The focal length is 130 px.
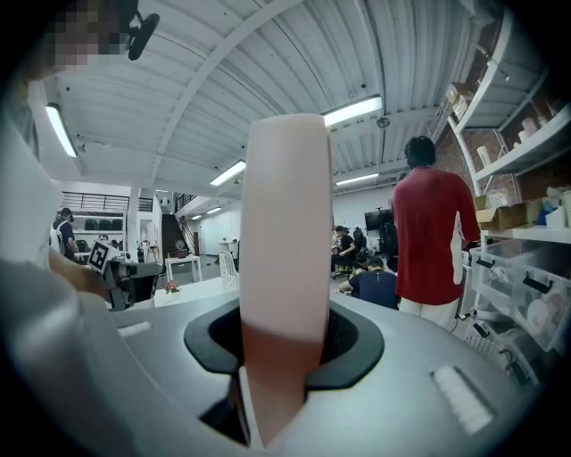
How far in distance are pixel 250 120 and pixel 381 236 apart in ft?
18.14

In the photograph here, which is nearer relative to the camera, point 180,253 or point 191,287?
point 191,287

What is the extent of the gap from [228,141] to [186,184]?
2442mm

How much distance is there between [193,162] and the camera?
2.56 m

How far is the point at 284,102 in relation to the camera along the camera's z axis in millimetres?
1489

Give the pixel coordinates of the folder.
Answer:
(286, 260)

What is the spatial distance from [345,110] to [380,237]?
16.108ft

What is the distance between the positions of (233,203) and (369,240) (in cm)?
564.5

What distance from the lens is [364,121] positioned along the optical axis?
5.941 ft

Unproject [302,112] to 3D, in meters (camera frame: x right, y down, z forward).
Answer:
(0.258, -1.649, 1.686)

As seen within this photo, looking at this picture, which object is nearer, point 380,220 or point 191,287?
point 191,287

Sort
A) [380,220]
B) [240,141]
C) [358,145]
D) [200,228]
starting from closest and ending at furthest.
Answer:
1. [240,141]
2. [358,145]
3. [380,220]
4. [200,228]

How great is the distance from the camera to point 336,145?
2560 mm

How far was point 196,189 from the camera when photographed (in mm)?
3832

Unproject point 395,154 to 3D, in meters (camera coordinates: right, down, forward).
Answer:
(3.017, -1.827, 2.831)

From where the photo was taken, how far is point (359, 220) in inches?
198.26

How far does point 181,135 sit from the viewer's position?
5.624 ft

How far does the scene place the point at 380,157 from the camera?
119.97 inches
